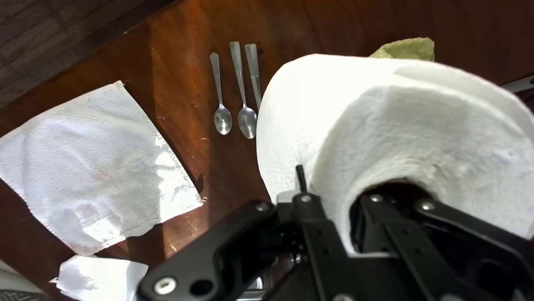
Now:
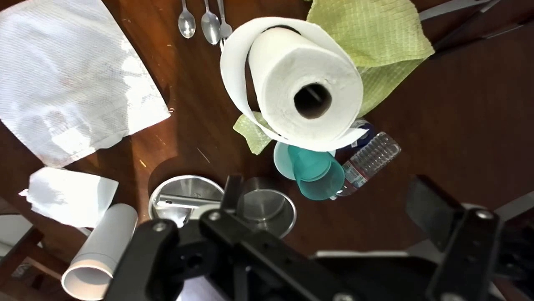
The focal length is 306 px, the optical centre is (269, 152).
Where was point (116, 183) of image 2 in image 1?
[145, 266]
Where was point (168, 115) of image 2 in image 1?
[201, 204]
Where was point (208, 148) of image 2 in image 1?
hidden
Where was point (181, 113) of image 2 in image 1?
[214, 201]
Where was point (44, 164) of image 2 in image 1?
[74, 253]
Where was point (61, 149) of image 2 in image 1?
[91, 237]
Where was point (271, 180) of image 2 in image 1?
hidden
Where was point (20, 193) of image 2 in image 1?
[50, 281]
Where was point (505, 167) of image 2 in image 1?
out of view
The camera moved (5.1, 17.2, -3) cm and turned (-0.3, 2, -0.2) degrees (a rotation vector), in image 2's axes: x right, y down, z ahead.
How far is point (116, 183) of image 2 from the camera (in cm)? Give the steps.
In image 1: (145, 266)
Lens distortion: small
With the camera's turn undone = (145, 266) rotated by (0.3, -2, 0.2) degrees = (132, 265)
Disparity in y = 265 − 183 = 82 px
Pixels from centre = 265 − 152 = 113 px
Depth = (focal length × move down − pixels from centre × move ahead) / disparity = (306 × 17.2 − 113 × (-3)) / 82 = (5263.2 − (-339)) / 82 = 5602.2 / 82 = 68.3 cm
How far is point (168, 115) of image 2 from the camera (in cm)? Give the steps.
In image 1: (201, 204)
Lens distortion: small
With the camera's turn undone = (201, 204) rotated by (0.3, -2, 0.2) degrees = (190, 203)
Disparity in y = 203 − 115 = 88 px
Pixels from centre = 203 − 152 = 51 px
Depth = (focal length × move down − pixels from centre × move ahead) / disparity = (306 × 17.2 − 51 × (-3)) / 88 = (5263.2 − (-153)) / 88 = 5416.2 / 88 = 61.5 cm
